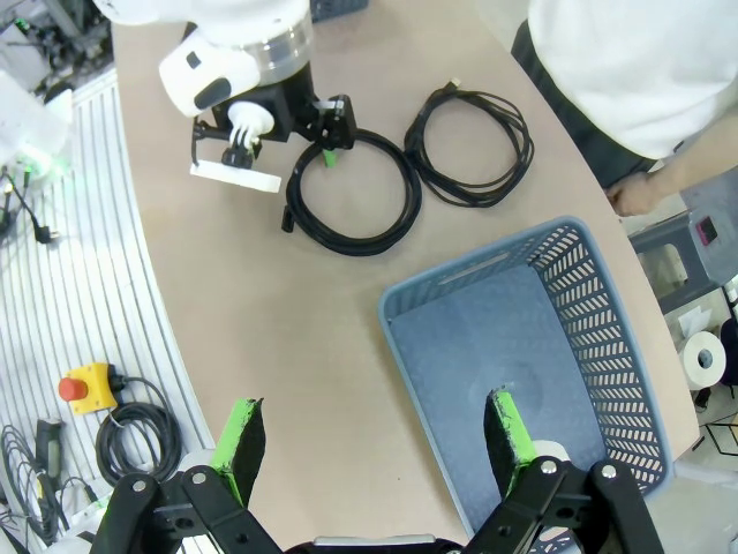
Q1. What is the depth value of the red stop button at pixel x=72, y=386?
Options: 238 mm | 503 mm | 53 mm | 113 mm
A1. 503 mm

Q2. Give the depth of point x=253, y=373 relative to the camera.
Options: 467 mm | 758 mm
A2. 467 mm

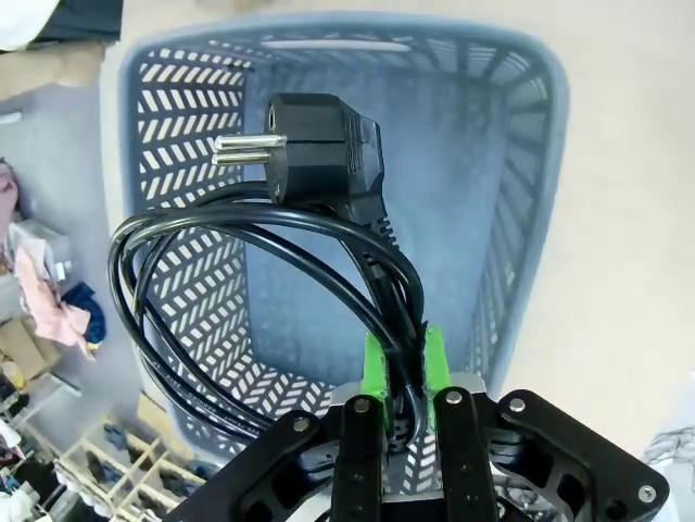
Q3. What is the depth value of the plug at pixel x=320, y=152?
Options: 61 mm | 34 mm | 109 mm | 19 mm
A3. 109 mm

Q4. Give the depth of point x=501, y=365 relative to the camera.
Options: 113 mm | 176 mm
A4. 176 mm

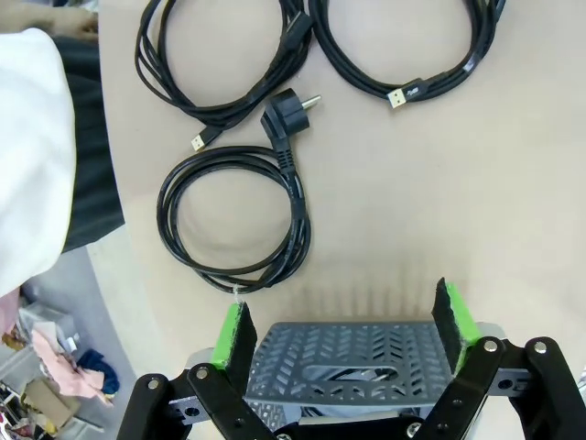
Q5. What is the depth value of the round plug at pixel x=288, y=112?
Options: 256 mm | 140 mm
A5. 256 mm

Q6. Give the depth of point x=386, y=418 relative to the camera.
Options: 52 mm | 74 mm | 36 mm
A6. 74 mm

